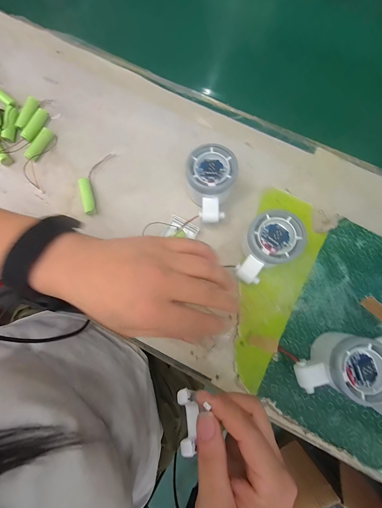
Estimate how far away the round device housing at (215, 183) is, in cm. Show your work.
Opposite edges: (211, 143), (211, 223)
True size ≈ 9.6 cm
Size in pixels = 223 - 143 = 80 px
Focal length ≈ 220 px
Depth = focal length * true size / size in pixels = 220 * 9.6 / 80 = 26.4 cm
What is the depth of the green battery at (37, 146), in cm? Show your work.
Opposite edges: (51, 131), (27, 159)
True size ≈ 5.1 cm
Size in pixels = sqrt((51 - 27)^2 + (159 - 131)^2) = 37 px
Depth = focal length * true size / size in pixels = 220 * 5.1 / 37 = 30.3 cm
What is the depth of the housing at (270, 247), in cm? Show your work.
Opposite edges: (235, 273), (305, 228)
True size ≈ 9.4 cm
Size in pixels = sqrt((305 - 235)^2 + (273 - 228)^2) = 83 px
Depth = focal length * true size / size in pixels = 220 * 9.4 / 83 = 24.9 cm
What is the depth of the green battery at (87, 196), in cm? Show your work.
Opposite edges: (82, 177), (92, 215)
True size ≈ 5.1 cm
Size in pixels = sqrt((92 - 82)^2 + (215 - 177)^2) = 39 px
Depth = focal length * true size / size in pixels = 220 * 5.1 / 39 = 28.8 cm
